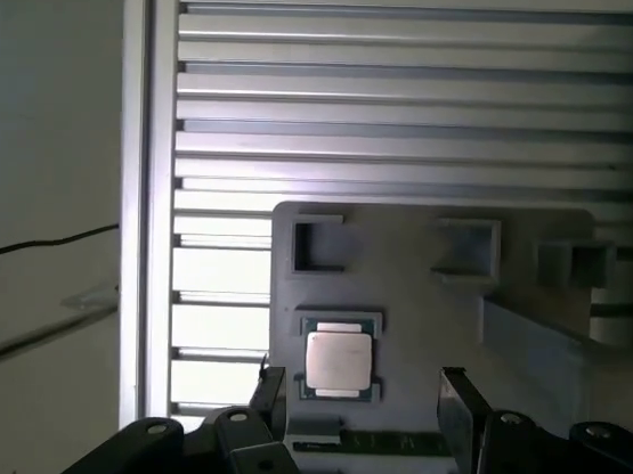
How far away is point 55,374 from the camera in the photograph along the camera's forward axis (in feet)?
3.883

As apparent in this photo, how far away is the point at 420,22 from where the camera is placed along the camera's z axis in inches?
11.95

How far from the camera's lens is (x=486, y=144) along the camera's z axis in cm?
30.4

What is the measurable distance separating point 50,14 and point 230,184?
1.189 meters

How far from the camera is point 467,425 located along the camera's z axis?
4.54 inches

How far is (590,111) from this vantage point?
0.300 meters

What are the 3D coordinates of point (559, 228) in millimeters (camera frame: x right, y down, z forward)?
(164, -6, 298)

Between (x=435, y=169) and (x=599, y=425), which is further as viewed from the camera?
(x=435, y=169)

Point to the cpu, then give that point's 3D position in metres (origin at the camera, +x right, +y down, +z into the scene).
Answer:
[340,358], at (0.016, 0.079, 0.290)

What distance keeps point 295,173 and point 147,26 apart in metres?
0.143

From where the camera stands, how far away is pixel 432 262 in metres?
0.301

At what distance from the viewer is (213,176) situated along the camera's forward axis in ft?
1.027

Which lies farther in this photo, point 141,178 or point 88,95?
point 88,95

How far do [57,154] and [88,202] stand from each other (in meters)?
0.148

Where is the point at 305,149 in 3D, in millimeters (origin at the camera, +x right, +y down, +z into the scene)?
(-8, -59, 309)

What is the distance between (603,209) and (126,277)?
13.09 inches

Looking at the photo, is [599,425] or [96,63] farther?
[96,63]

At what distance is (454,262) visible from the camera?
300mm
